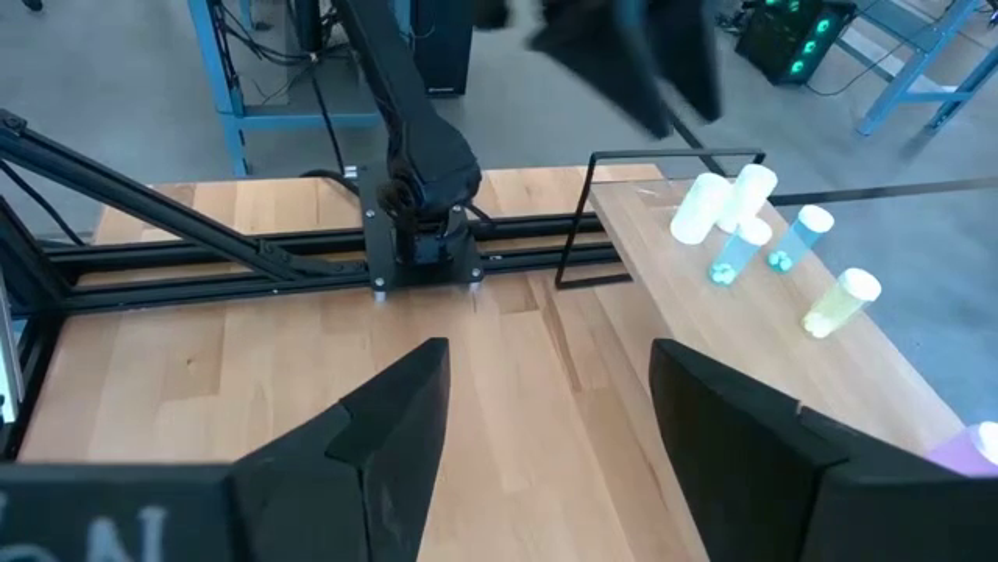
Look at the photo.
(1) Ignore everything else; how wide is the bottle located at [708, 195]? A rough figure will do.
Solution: 4 cm.
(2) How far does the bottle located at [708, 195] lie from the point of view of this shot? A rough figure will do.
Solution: 44 cm.
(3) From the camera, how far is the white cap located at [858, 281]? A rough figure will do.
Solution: 37 cm.
